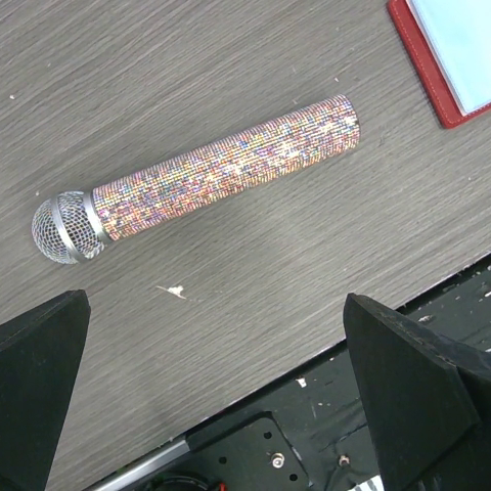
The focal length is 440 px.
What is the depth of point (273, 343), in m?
0.342
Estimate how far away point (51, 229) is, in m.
0.285
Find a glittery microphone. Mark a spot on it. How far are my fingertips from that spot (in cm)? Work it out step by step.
Where the fingertips would meet: at (213, 301), depth ≈ 14.9 cm
Glittery microphone: at (83, 220), depth ≈ 28.7 cm
Forward = object depth - fingertip depth = 28.7 - 14.9 = 13.8 cm
Right of the fingertips ≈ -8.7 cm
Down from the fingertips ≈ -3.5 cm
Straight-line distance = sqrt(forward^2 + right^2 + down^2) = sqrt(13.8^2 + (-8.7)^2 + (-3.5)^2) = 16.7 cm
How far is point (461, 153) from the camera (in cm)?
32.9
